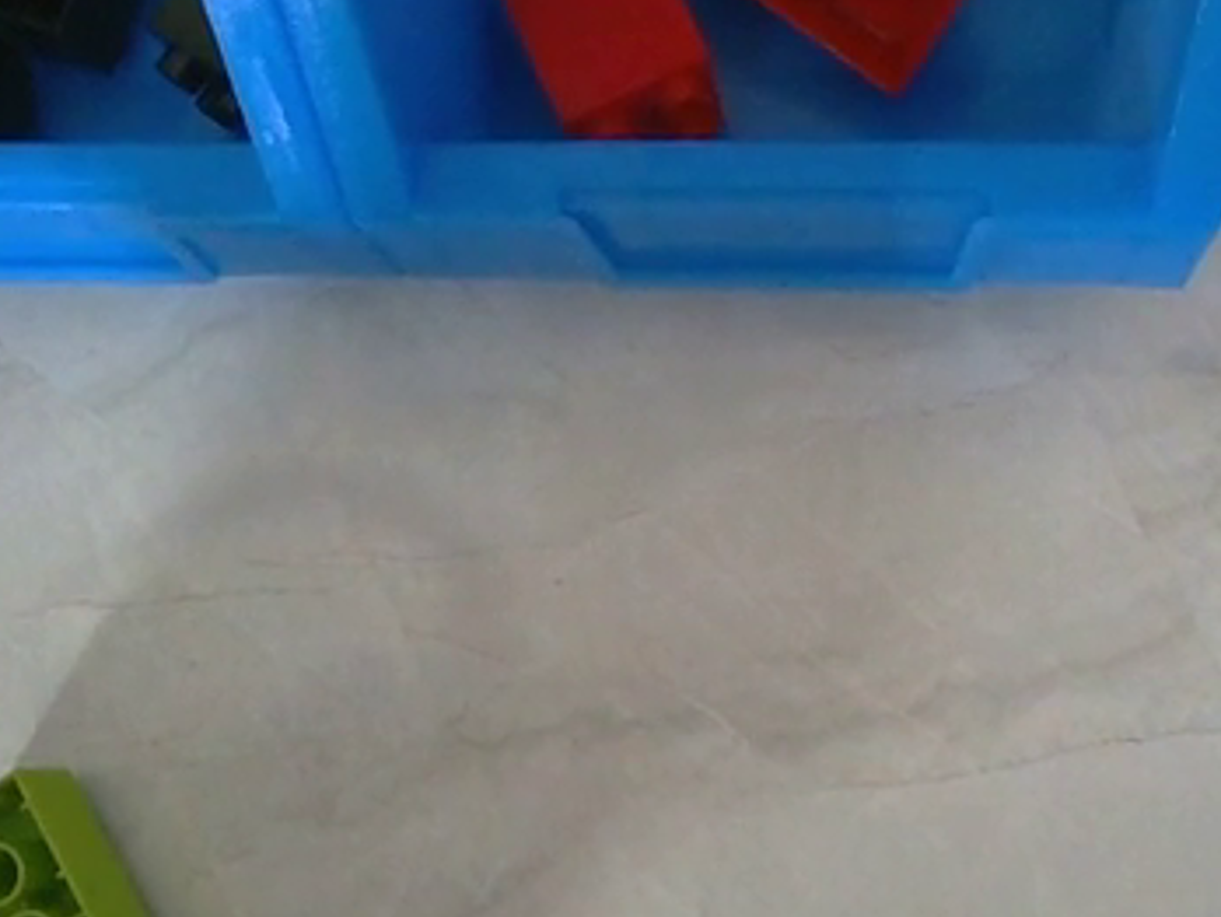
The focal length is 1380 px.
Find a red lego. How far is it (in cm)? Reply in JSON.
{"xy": [596, 1], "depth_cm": 26.7}
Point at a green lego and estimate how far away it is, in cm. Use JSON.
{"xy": [26, 894], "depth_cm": 27.8}
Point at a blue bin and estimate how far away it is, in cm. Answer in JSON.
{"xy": [1061, 148], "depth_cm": 23.1}
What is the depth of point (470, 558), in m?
0.295
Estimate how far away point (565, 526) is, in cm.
29.3
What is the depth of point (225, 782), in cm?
29.6
